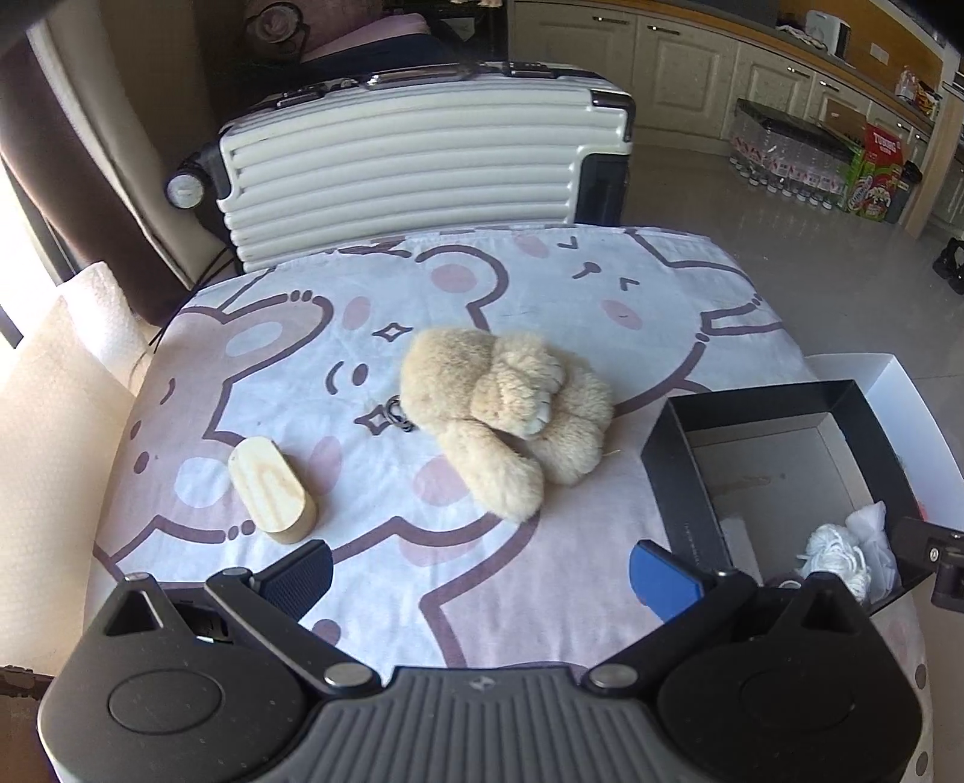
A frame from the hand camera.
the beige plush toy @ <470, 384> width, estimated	5.4 inches
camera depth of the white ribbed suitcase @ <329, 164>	15.6 inches
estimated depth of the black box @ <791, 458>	12.5 inches
